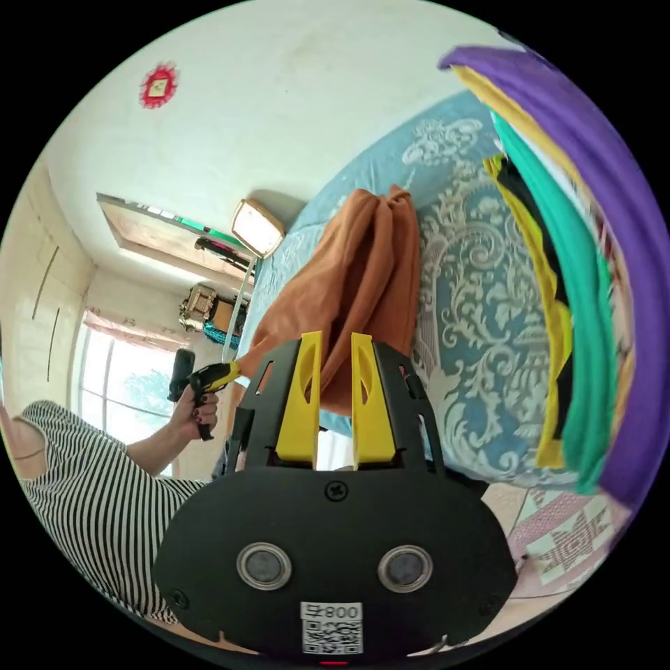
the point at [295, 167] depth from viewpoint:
26.7 in.
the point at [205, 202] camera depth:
35.0 in.
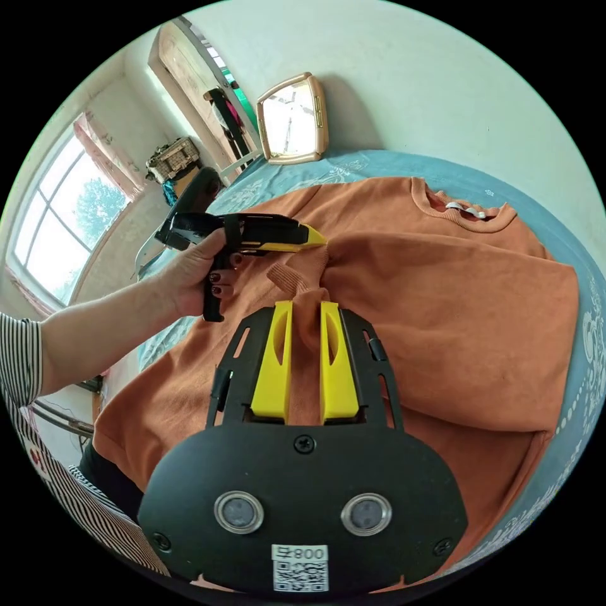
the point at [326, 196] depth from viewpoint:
12.2 in.
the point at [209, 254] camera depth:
5.9 in.
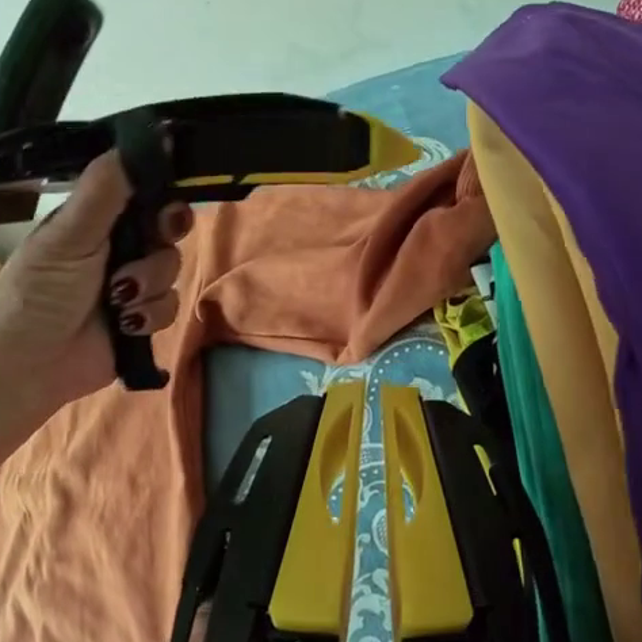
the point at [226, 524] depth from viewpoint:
2.7 in.
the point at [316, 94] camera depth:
25.9 in.
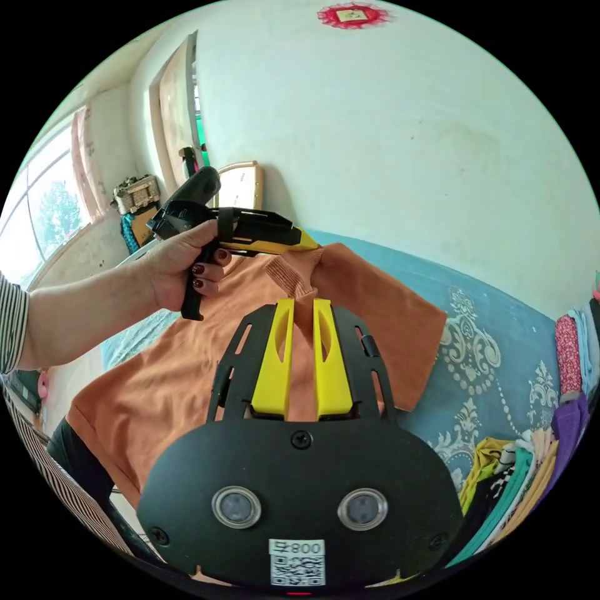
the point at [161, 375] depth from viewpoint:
11.4 in.
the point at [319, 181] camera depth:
23.3 in.
